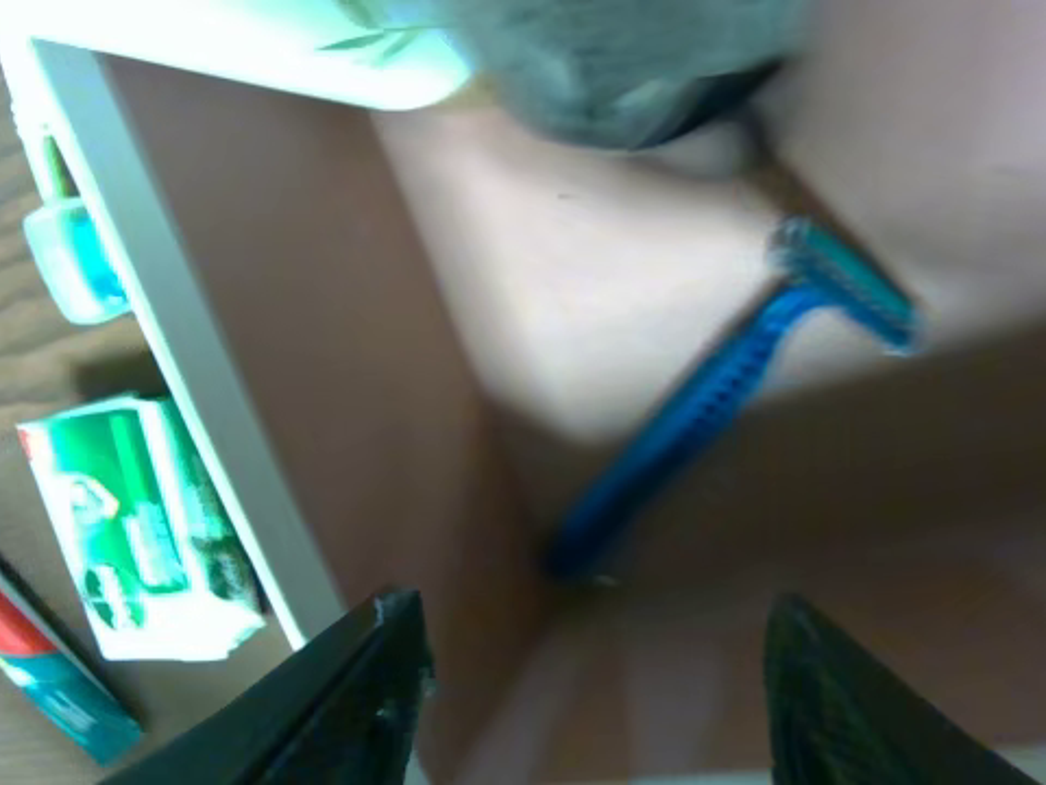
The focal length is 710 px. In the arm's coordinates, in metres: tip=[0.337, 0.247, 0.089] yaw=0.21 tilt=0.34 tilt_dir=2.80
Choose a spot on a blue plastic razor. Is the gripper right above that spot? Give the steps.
Blue plastic razor: pixel (691, 426)
Going straight down, the gripper lands at: (694, 439)
Error right in the picture ≈ 0.000 m
Error up in the picture ≈ 0.003 m
Picture right, in the arm's axes = (cos(yaw), sin(yaw)) = (cos(0.21), sin(0.21)) = (0.978, 0.208)
Picture up, in the arm's axes = (-sin(yaw), cos(yaw)) = (-0.208, 0.978)
Move = error right × picture right + error up × picture up = 0.000 × (0.978, 0.208) + 0.003 × (-0.208, 0.978) = (-0.001, 0.003) m
Goal = tip + move = (0.337, 0.247) + (-0.001, 0.003) = (0.336, 0.250) m
Distance to move = √((-0.001)² + 0.003²) = 0.003 m
Lined up (within 0.02 m)? 0.003 < 0.02, so yes
